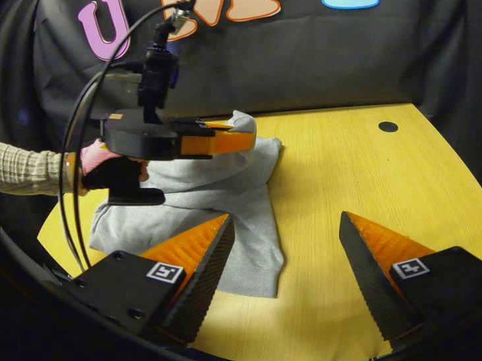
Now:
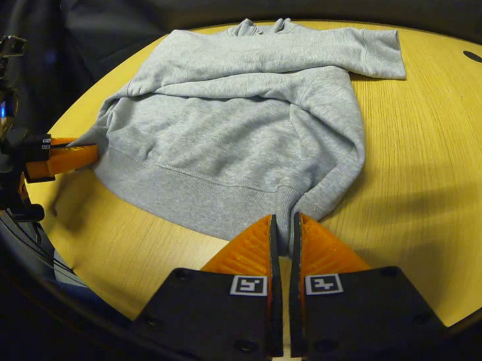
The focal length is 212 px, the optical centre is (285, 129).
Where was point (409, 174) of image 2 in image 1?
[302, 253]
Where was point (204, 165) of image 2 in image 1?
hidden
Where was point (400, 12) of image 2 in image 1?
[323, 97]
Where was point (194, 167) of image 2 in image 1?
hidden
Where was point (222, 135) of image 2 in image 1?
hidden
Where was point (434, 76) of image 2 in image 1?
[339, 168]
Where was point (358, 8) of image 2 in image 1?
[287, 101]
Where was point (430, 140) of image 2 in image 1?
[321, 228]
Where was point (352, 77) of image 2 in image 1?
[272, 185]
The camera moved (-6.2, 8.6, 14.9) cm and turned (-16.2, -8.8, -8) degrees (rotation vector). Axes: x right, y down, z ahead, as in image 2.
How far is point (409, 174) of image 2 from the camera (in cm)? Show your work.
In image 1: (302, 253)
Lens distortion: too large to triangulate
Depth ~ 15.8 cm
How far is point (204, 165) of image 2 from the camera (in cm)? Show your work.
In image 1: hidden, so can't triangulate
Depth ~ 18.5 cm
